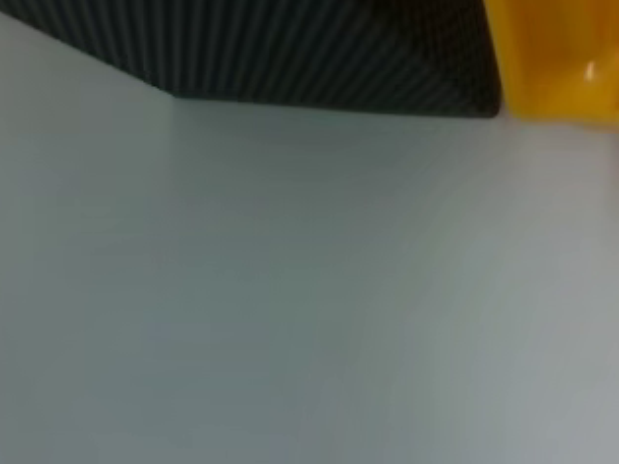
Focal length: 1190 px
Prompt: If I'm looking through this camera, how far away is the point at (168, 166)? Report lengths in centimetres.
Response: 24.8 cm

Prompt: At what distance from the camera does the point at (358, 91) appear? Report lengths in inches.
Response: 8.3 in

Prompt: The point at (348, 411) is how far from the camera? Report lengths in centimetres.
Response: 22.4 cm

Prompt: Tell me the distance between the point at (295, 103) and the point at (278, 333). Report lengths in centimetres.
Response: 4.5 cm

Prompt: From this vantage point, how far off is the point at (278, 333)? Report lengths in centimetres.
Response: 23.3 cm

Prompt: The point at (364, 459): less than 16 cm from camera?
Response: no

